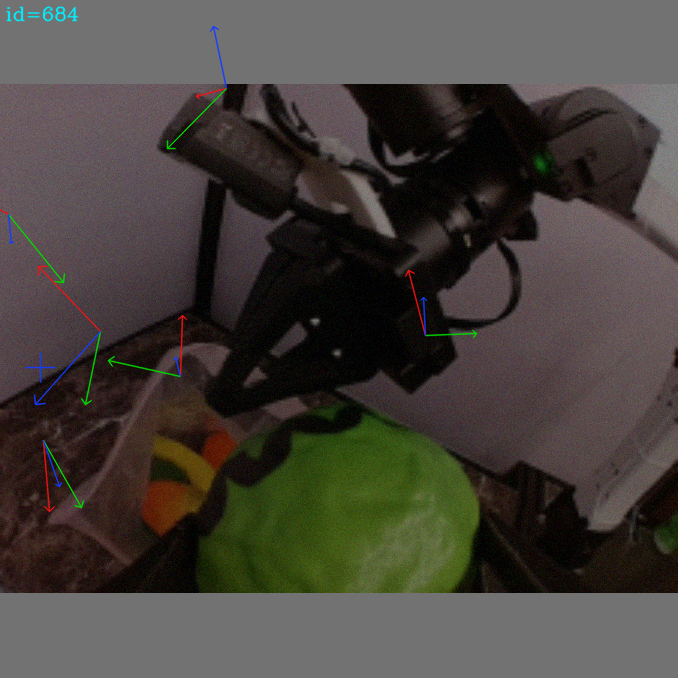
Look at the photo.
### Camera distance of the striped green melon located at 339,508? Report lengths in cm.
6.7

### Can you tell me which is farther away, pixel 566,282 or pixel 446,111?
pixel 566,282

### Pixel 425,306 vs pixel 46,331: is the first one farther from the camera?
no

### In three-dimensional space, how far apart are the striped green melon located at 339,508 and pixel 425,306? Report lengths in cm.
8.8

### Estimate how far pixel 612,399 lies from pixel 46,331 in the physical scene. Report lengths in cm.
91.2

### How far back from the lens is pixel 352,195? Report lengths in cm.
13.4

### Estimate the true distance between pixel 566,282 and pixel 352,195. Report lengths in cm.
46.0

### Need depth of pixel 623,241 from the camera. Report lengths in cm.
38.5

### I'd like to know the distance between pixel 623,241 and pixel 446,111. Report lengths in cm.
43.3

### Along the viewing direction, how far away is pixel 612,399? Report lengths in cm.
46.5

